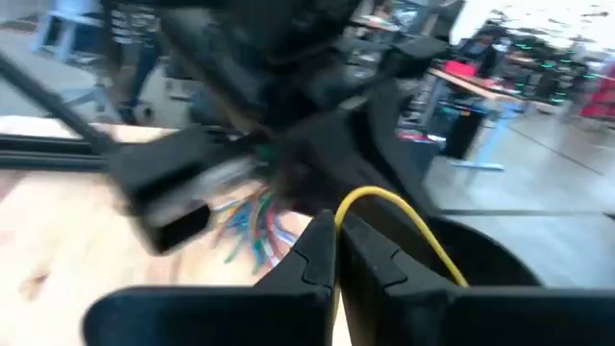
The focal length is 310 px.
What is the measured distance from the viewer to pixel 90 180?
454 millimetres

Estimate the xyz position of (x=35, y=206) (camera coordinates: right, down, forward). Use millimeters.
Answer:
(-341, 45, 389)

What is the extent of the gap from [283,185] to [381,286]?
79 mm

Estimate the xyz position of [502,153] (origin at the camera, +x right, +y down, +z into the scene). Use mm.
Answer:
(2166, -189, 3429)

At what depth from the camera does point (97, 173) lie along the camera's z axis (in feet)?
1.541

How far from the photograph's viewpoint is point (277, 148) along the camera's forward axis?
0.123m

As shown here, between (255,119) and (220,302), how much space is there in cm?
9.3

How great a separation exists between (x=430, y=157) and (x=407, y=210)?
7.392 ft

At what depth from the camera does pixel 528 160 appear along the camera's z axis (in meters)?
3.399

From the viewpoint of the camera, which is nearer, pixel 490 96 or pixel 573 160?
pixel 490 96

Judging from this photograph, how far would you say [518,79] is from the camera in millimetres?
3167

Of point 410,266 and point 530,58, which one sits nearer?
point 410,266

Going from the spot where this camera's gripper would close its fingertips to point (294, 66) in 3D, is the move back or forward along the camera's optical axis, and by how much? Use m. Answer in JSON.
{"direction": "forward", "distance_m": 0.025}

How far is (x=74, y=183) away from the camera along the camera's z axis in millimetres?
441

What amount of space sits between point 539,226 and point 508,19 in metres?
2.291

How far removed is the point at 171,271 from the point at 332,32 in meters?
0.322

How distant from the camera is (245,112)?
12.3 cm

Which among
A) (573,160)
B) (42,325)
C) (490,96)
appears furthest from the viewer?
(573,160)

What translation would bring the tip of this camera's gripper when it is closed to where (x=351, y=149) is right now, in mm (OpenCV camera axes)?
(7, -26, 10)

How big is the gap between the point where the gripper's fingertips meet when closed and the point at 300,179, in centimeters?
2.9

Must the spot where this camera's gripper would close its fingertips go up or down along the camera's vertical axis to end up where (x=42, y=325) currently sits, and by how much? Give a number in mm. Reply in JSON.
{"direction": "down", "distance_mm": 119}

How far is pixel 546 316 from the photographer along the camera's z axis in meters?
0.035

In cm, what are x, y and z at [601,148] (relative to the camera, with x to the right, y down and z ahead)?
(382.7, -28.2, 401.7)

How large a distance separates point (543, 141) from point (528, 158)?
25.51 inches

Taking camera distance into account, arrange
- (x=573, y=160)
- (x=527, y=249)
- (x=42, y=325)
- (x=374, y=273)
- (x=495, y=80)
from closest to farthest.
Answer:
(x=374, y=273)
(x=42, y=325)
(x=527, y=249)
(x=495, y=80)
(x=573, y=160)

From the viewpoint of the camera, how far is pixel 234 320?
0.035 m
